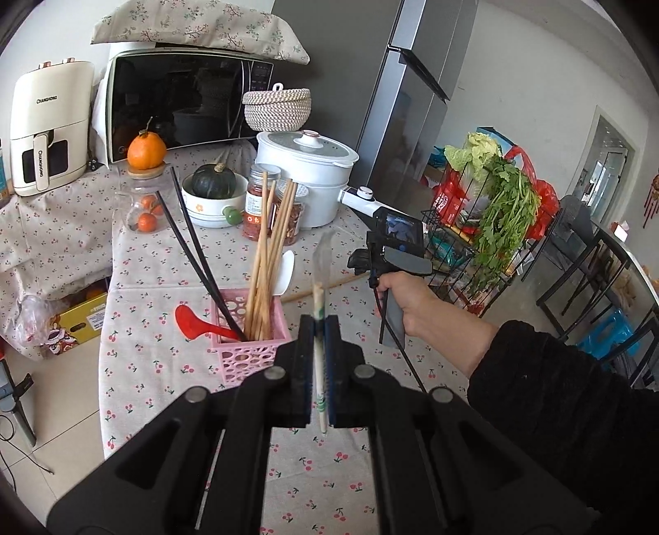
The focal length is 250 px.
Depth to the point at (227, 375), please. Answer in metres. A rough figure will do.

The depth is 0.25 metres.

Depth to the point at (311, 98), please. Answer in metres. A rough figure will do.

It's roughly 0.73 metres from the lens.

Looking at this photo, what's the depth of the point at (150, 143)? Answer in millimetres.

The camera is 350 millimetres from the point at (150, 143).

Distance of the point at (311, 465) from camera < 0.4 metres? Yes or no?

yes

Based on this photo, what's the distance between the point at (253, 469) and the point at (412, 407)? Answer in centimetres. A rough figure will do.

Roughly 5 centimetres.

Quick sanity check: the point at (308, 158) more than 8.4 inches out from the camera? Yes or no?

yes

